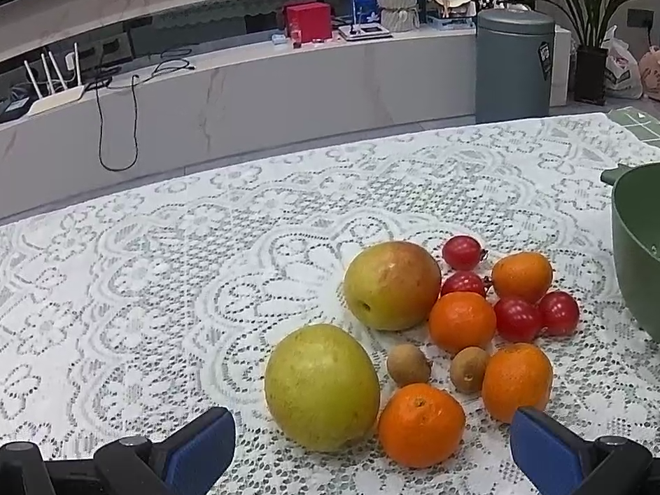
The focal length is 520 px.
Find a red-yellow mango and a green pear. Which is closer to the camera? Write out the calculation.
Red-yellow mango: pixel (391, 284), depth: about 33.8 cm
Green pear: pixel (321, 385), depth: about 26.9 cm
Depths: 26.9 < 33.8
Closer: green pear
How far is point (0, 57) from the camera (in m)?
1.371
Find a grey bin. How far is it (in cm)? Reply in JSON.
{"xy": [512, 64], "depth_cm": 146.8}
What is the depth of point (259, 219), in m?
0.505
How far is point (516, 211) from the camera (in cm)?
48.7
